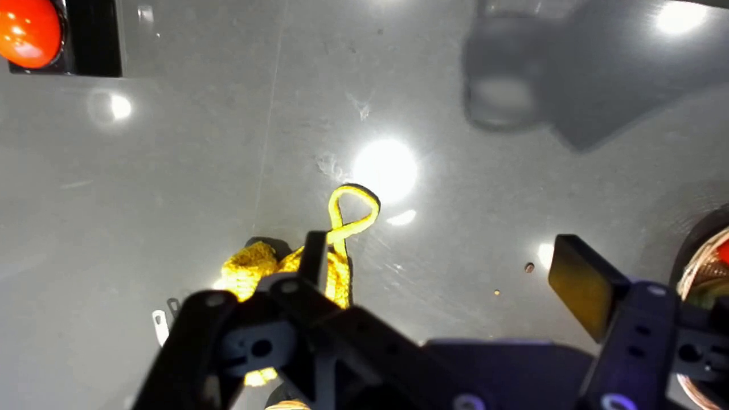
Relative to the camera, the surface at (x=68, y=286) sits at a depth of 25.4 inches.
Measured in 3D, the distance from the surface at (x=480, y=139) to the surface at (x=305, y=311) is 16.1 inches.
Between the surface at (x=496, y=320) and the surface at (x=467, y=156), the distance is 8.2 inches.
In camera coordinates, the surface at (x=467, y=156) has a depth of 18.9 inches.
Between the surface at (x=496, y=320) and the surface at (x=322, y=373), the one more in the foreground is the surface at (x=322, y=373).
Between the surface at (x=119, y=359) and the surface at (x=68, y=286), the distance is 5.4 inches.
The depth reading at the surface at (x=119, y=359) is 25.9 inches.
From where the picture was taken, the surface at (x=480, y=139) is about 18.6 inches away.
